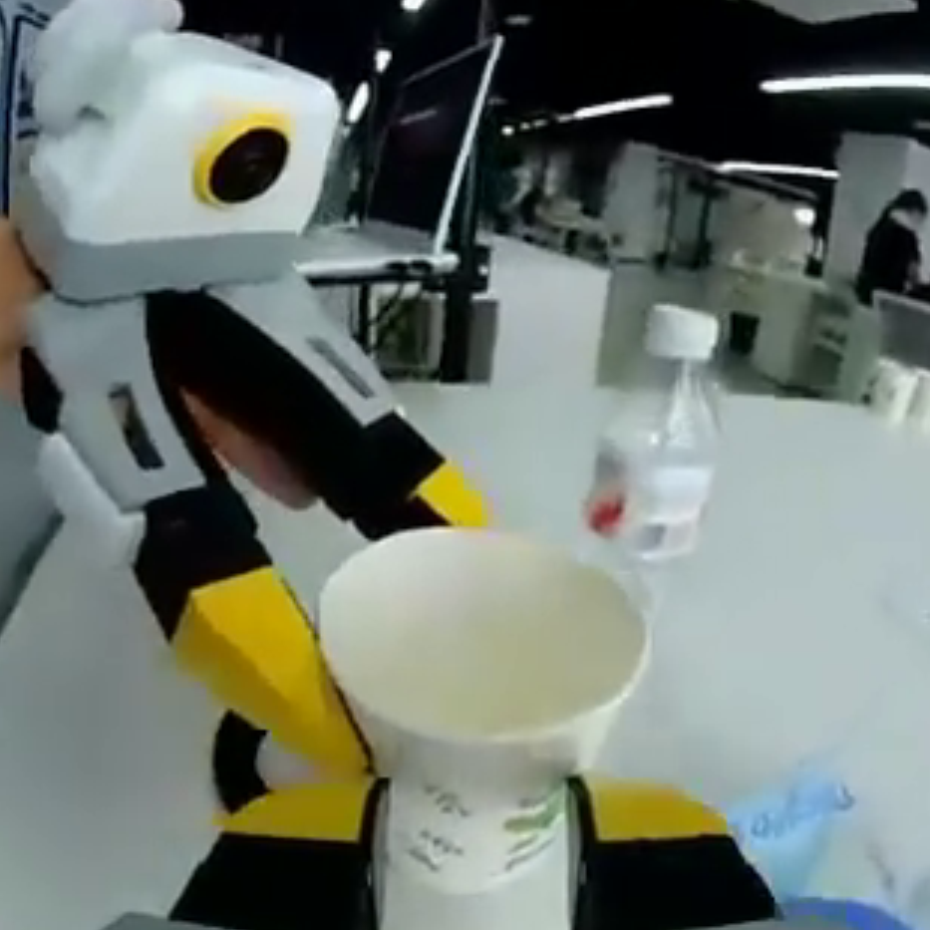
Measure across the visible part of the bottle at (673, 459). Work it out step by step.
Actual span ≈ 5.4 cm
Opposite edges: (602, 443), (713, 469)
Span in pixels = sqrt((713 - 602)^2 + (469 - 443)^2) = 114 px
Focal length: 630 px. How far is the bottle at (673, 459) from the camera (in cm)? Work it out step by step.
Depth = focal length * actual span / span in pixels = 630 * 5.4 / 114 = 29.8 cm
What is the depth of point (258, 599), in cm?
11.9
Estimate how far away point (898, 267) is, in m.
2.40
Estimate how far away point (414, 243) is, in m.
0.63
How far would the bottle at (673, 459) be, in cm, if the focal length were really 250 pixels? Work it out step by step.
Depth = focal length * actual span / span in pixels = 250 * 5.4 / 114 = 11.8 cm
